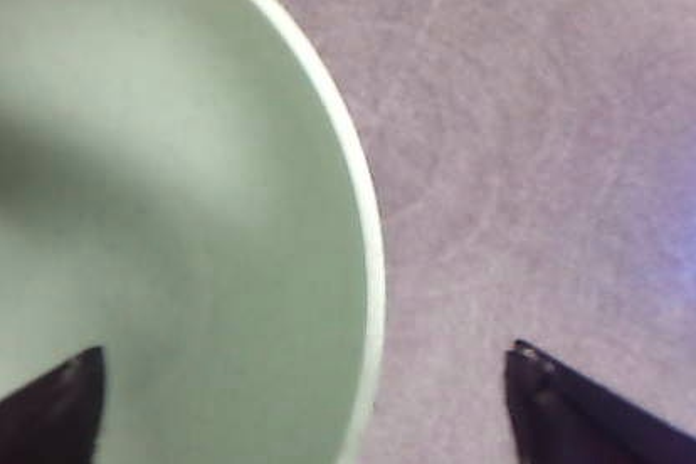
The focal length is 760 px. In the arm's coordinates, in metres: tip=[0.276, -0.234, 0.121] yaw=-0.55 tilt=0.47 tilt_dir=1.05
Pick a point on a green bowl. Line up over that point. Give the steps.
Green bowl: pixel (52, 137)
Going straight down, the gripper lands at: (308, 358)
Gap right in the image ≈ -0.069 m
Gap up in the image ≈ 0.056 m
Image right, in the arm's axes = (cos(yaw), sin(yaw)) = (cos(-0.55), sin(-0.55)) = (0.853, -0.523)
Image up, in the arm's axes = (-sin(yaw), cos(yaw)) = (0.523, 0.853)
Move = gap right * image right + gap up * image up = -0.069 * (0.853, -0.523) + 0.056 * (0.523, 0.853) = (-0.030, 0.084) m
Goal = tip + move = (0.276, -0.234) + (-0.030, 0.084) = (0.246, -0.150) m
Length of the move = sqrt((-0.030)^2 + 0.084^2) = 0.089 m
Lined up to begin with (within 0.02 m)? 0.089 >= 0.02, so no
